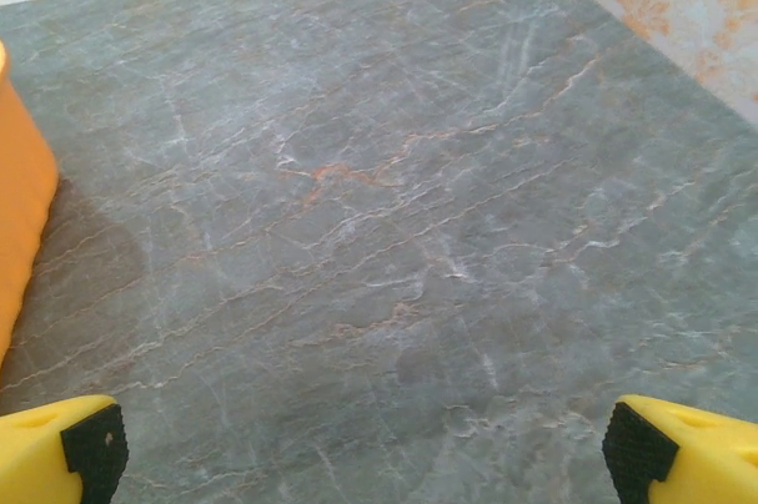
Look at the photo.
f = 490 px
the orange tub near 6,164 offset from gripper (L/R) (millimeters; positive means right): -138
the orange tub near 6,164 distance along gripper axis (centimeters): 11.1
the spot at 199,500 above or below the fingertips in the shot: below
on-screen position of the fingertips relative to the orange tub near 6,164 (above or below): below
